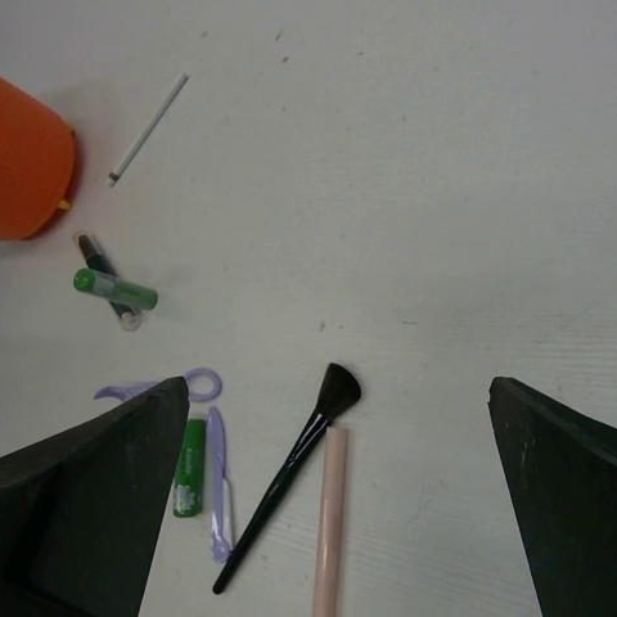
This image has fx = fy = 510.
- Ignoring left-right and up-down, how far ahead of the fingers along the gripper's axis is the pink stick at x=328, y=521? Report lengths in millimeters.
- 28 mm
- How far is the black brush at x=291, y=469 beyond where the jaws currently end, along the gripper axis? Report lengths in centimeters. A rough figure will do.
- 6 cm
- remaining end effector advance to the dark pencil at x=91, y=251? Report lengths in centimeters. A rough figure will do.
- 27 cm
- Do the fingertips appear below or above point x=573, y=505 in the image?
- above
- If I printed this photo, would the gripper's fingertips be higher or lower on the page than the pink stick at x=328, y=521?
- higher
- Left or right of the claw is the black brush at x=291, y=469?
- left
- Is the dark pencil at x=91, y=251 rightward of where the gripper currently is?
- no
